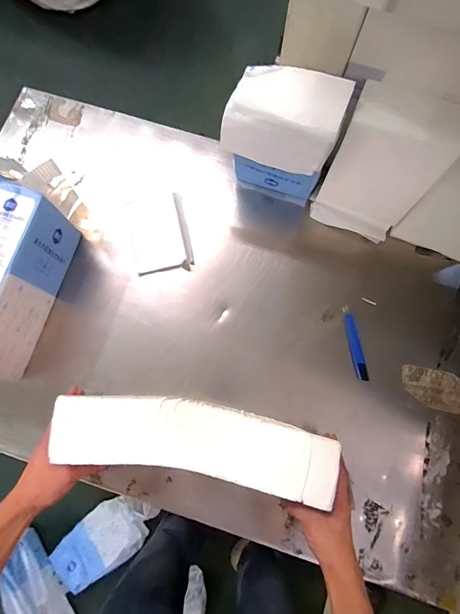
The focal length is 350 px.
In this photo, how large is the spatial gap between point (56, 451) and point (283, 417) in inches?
14.95

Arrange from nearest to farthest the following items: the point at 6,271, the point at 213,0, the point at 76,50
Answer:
the point at 6,271 → the point at 213,0 → the point at 76,50

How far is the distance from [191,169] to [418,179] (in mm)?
427

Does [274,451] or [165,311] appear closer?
[274,451]

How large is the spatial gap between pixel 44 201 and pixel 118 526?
111.5cm

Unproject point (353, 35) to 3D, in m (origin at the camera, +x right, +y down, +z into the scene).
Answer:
(0.165, -0.363, 0.470)

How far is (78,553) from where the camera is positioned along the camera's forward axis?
116.5 centimetres

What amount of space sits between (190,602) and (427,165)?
1.345 metres

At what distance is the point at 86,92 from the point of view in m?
1.745

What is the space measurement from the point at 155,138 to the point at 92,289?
0.343 m

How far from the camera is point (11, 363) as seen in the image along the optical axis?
593 millimetres

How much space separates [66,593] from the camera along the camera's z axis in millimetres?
1119

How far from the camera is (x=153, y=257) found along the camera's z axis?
70.8 centimetres

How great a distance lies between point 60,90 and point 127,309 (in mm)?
1626

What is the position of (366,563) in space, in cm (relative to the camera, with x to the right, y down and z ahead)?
(22.6, 42.4, 58.1)

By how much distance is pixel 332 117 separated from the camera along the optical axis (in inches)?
18.75

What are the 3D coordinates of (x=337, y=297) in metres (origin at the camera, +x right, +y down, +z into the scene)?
(0.209, -0.019, 0.683)

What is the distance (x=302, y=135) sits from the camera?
49.2 centimetres

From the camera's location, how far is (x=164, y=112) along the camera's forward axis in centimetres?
180.5

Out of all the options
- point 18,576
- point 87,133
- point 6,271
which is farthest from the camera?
point 18,576

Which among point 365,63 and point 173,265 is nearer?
point 365,63

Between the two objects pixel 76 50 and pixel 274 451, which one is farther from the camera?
pixel 76 50

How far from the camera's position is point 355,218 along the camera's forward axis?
67.5 cm
